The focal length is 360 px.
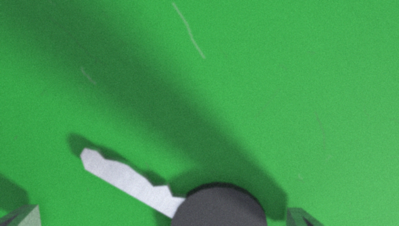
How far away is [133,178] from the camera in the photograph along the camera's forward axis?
3.85 inches

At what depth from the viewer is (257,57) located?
9.1 centimetres

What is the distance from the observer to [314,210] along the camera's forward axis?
10.4 centimetres

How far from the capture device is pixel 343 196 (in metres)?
0.10

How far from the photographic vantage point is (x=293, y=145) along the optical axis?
3.85 inches

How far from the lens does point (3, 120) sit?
9.6 cm

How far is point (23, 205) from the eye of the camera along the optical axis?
10.3 centimetres

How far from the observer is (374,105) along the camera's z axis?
9.4 cm

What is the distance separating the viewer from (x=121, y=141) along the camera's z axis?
9.8 cm
